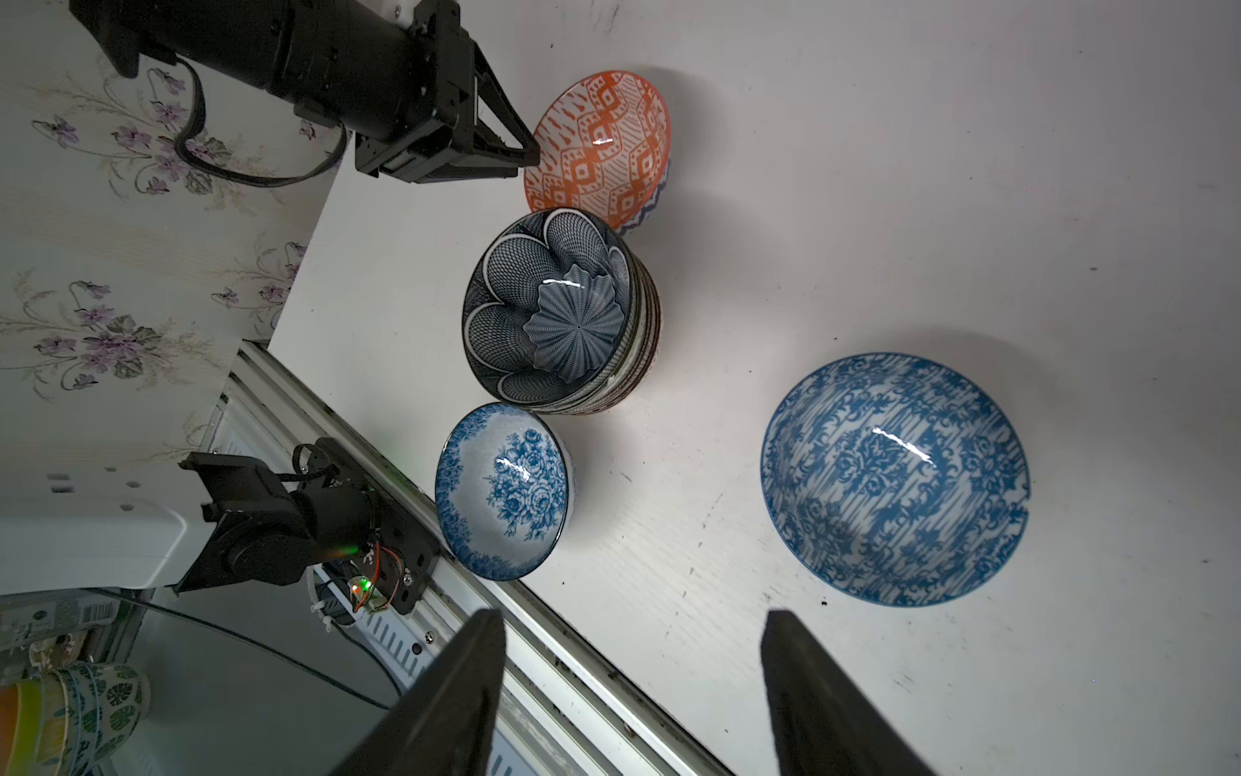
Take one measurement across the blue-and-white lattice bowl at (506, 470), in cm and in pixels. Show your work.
Physical size ≈ 10.7 cm
Edge pixels: (438, 462), (565, 523)
Apparent size = √((565 - 438)² + (523 - 462)²) = 141 px
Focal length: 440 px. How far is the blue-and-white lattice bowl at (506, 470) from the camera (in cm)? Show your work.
Depth = focal length × physical size / apparent size = 440 × 10.7 / 141 = 33.4 cm
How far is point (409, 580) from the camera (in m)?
0.389
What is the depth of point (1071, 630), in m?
0.226
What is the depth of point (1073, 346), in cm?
23.8
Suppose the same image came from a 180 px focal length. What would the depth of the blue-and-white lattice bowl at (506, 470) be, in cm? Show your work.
Depth = focal length × physical size / apparent size = 180 × 10.7 / 141 = 13.7 cm
